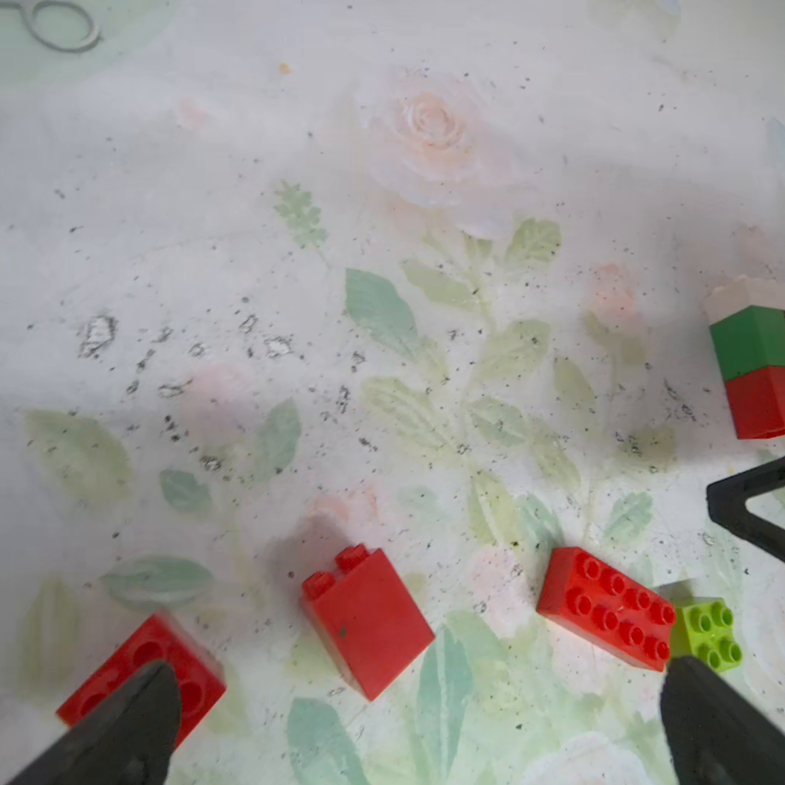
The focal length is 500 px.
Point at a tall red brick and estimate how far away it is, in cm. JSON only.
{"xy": [366, 632], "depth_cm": 17.9}
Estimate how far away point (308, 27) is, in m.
0.285
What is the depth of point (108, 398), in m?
0.195
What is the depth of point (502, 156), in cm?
31.8
